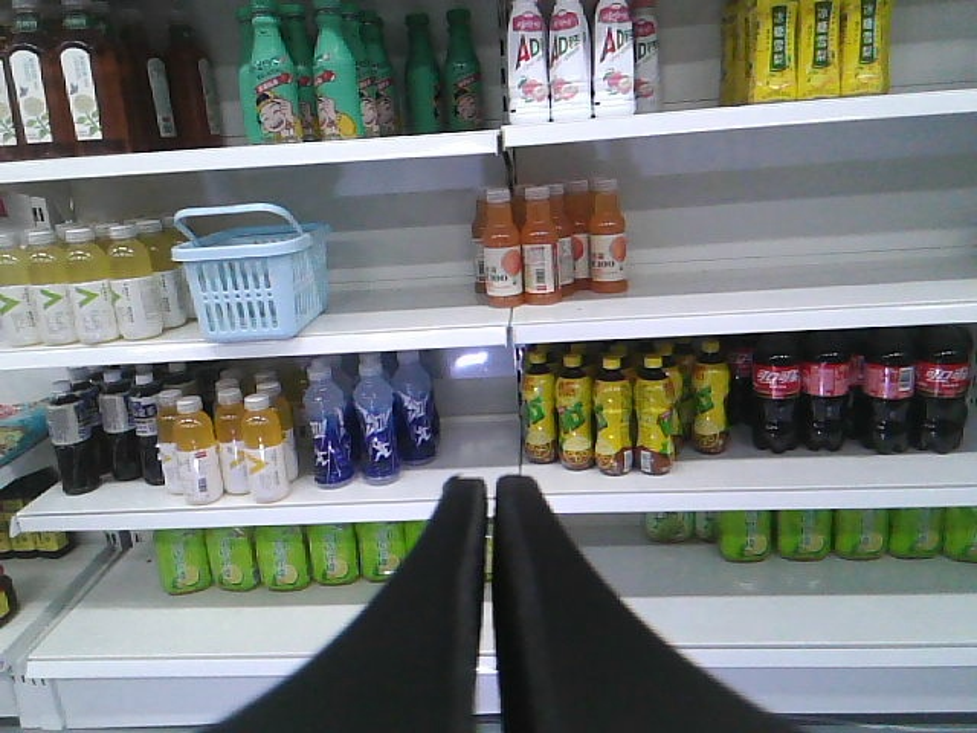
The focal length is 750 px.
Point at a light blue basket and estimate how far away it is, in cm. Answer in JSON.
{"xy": [260, 278], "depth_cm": 113.0}
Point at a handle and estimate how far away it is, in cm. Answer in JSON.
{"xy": [272, 209], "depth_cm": 111.9}
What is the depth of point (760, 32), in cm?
111.4
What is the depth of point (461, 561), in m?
0.09
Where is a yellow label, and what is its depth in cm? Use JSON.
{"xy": [819, 46], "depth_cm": 110.2}
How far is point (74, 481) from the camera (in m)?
1.37
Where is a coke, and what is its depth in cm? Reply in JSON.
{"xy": [779, 355], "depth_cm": 128.3}
